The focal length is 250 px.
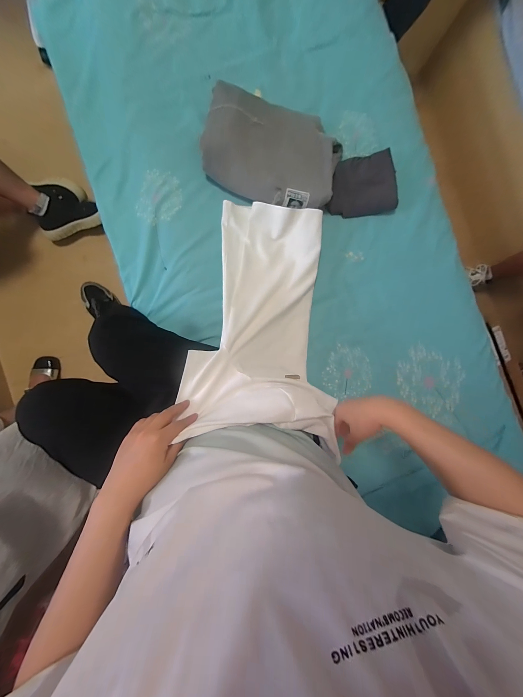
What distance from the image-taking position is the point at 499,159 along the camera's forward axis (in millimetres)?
1197

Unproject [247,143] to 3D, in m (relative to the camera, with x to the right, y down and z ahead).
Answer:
(-0.036, -0.522, 0.624)

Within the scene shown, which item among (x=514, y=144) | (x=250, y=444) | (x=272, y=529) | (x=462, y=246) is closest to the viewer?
(x=272, y=529)

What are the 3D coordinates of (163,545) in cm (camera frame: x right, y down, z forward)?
(-10.8, 21.7, 27.0)

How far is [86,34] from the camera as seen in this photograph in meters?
0.665

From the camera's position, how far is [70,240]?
3.195 ft

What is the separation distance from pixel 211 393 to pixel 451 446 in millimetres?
398

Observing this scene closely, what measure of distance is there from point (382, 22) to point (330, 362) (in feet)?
3.580

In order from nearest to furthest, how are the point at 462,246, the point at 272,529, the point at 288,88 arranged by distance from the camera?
the point at 272,529 < the point at 288,88 < the point at 462,246

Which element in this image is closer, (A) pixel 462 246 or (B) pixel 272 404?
(B) pixel 272 404

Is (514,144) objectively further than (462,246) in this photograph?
No

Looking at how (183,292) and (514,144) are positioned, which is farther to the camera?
(514,144)

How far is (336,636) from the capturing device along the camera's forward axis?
0.163m

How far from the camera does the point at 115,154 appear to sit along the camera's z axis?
25.85 inches

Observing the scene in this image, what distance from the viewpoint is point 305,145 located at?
0.656m

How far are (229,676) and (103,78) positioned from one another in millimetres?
1129

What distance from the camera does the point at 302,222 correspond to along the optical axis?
26.68 inches

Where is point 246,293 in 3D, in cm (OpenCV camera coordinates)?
(-3.7, -14.0, 62.5)

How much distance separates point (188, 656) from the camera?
0.587 feet

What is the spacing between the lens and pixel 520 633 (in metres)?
0.155

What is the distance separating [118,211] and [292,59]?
0.700 meters

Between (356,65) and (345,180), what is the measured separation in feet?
1.277

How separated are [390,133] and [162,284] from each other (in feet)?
2.725
